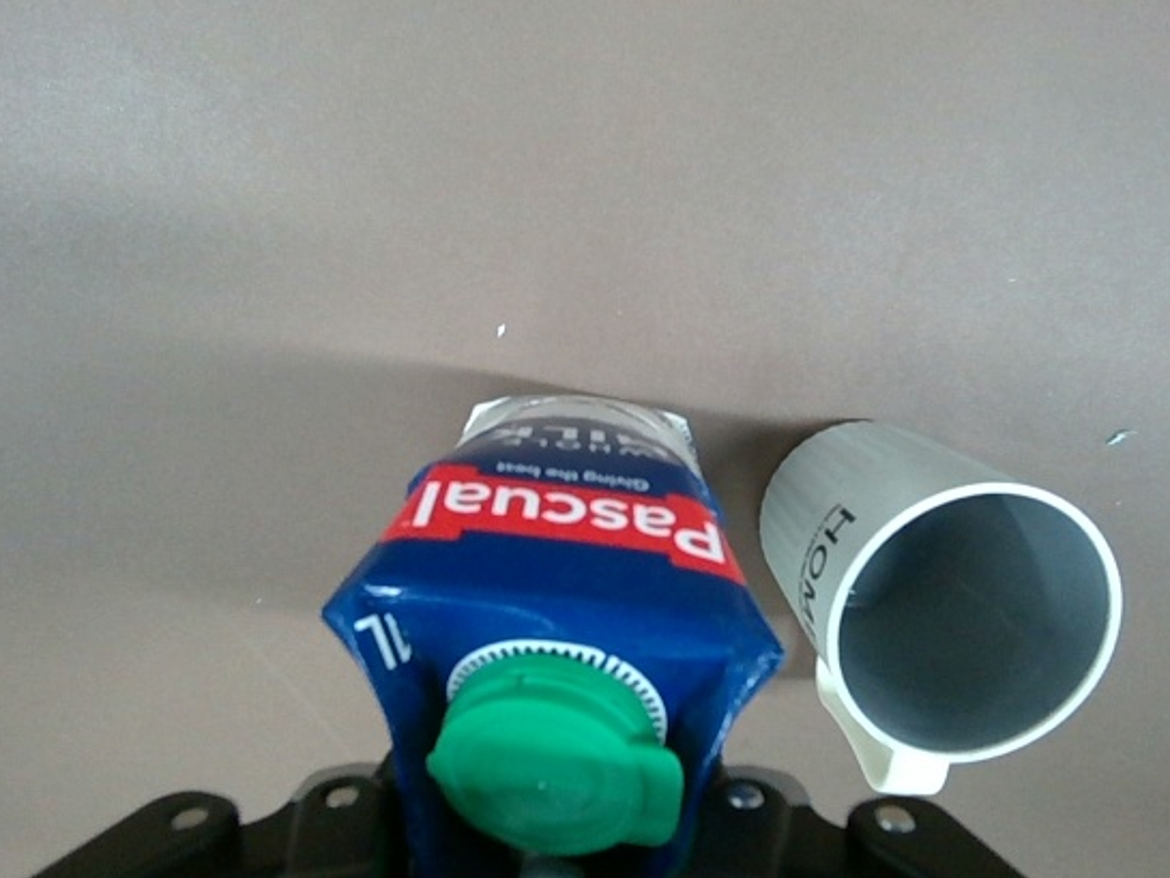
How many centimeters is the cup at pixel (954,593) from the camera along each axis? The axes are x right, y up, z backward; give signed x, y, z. (11.8, -5.1, -28.7)
